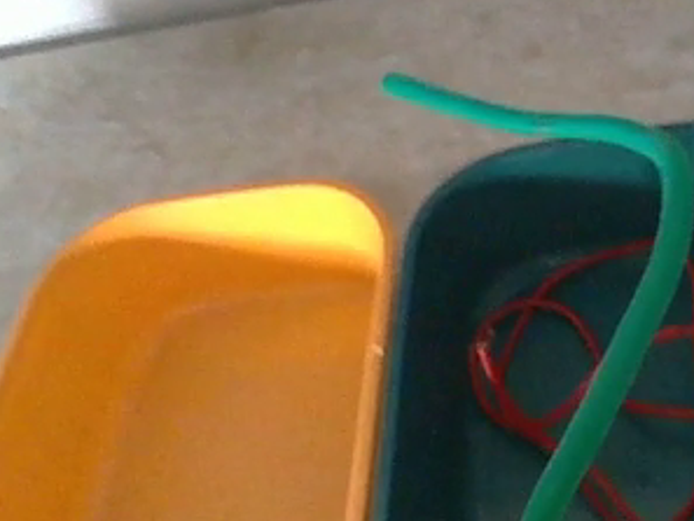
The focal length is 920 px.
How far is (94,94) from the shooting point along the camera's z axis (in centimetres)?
61.2

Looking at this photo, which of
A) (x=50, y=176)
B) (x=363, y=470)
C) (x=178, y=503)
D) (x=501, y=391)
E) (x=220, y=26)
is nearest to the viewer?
(x=363, y=470)

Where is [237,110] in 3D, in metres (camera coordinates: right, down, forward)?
(-0.061, -0.086, 0.554)

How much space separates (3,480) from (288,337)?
128 mm

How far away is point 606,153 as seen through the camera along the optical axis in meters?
0.36

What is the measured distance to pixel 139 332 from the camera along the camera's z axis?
1.475ft

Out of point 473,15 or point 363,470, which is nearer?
point 363,470

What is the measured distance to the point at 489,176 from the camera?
1.214 feet

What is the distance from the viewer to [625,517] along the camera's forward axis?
1.046ft

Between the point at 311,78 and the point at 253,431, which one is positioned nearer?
the point at 253,431

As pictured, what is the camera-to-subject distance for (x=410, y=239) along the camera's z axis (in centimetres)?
35.5

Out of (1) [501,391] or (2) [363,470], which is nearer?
(2) [363,470]

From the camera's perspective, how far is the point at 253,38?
23.43 inches

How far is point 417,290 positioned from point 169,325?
153 millimetres

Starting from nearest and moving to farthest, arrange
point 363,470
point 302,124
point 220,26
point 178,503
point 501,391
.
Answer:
point 363,470 < point 501,391 < point 178,503 < point 302,124 < point 220,26

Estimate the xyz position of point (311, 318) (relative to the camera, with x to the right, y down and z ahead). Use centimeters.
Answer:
(-1.5, 2.7, 43.0)

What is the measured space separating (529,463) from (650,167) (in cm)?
12.8

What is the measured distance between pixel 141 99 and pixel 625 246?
1.085ft

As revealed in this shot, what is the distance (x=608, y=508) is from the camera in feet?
1.07

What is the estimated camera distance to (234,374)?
1.405 feet

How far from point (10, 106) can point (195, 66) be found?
0.423 feet

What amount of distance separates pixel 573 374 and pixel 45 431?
8.59 inches

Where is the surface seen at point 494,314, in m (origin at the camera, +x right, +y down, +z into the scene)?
(0.064, 0.023, 0.392)
